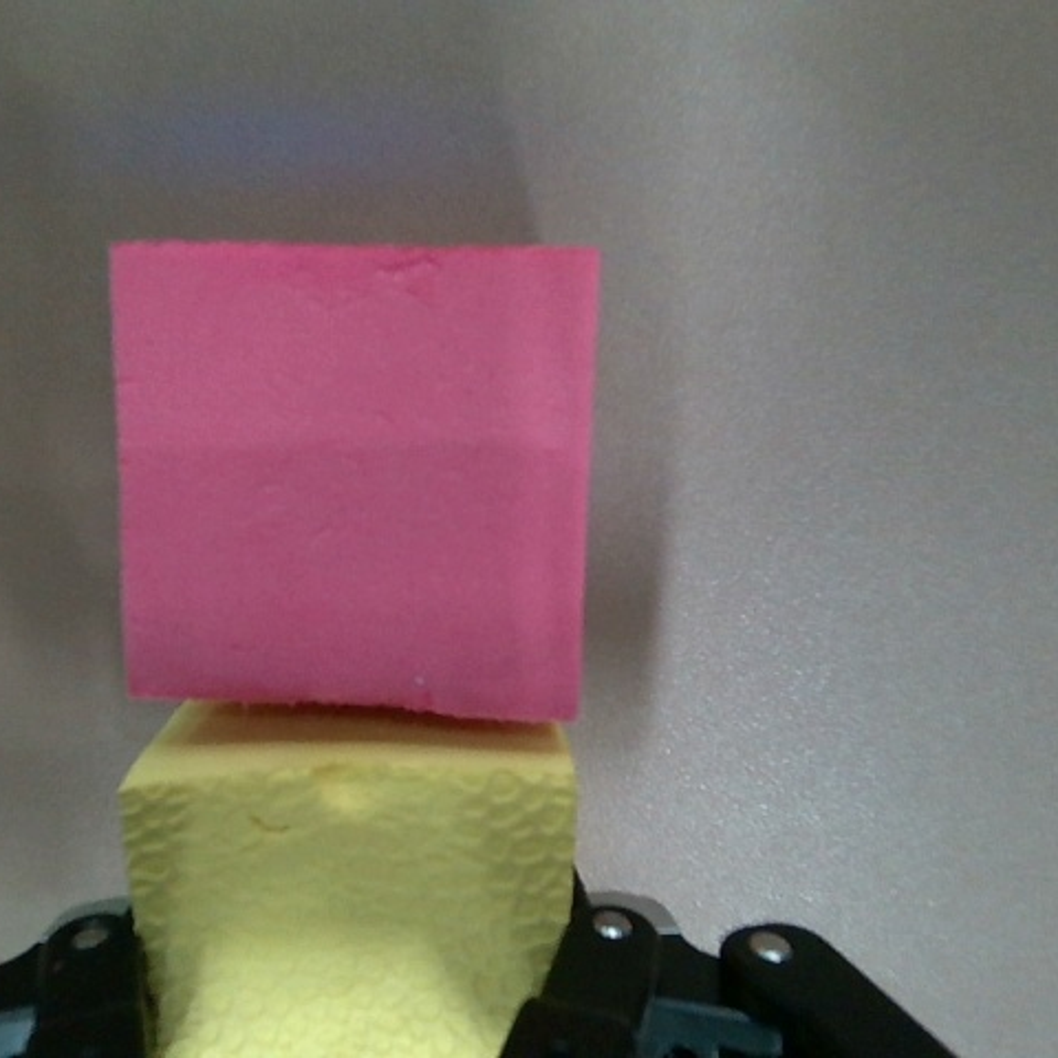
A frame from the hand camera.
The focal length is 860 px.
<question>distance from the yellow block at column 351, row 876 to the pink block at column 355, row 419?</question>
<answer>approximately 0.058 m</answer>
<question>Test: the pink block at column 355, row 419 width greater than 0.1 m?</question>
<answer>no</answer>
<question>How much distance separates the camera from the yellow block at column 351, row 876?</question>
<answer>approximately 0.109 m</answer>
